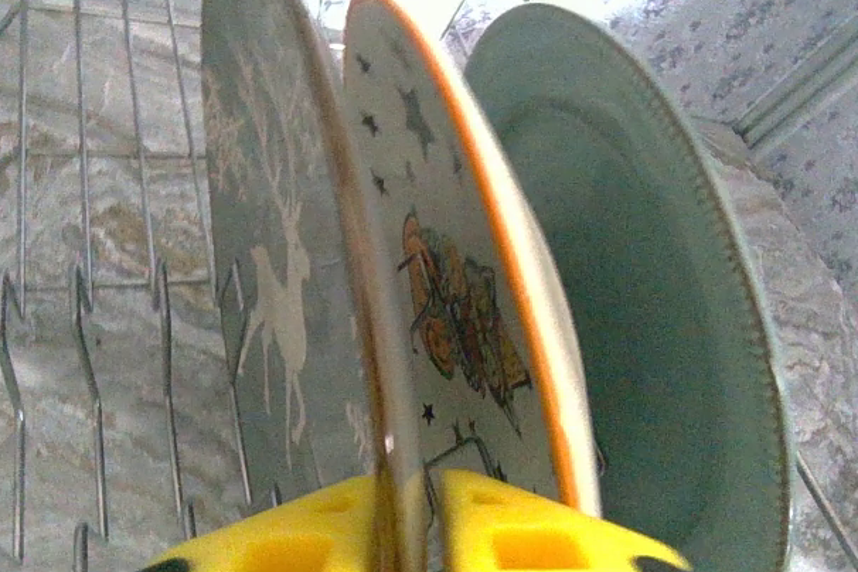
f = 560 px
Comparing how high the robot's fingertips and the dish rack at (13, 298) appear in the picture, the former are lower.
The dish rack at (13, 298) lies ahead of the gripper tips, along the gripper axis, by 15 cm.
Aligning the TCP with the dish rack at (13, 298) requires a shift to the left.
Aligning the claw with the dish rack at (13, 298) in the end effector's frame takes 18 cm to the left and 4 cm down.
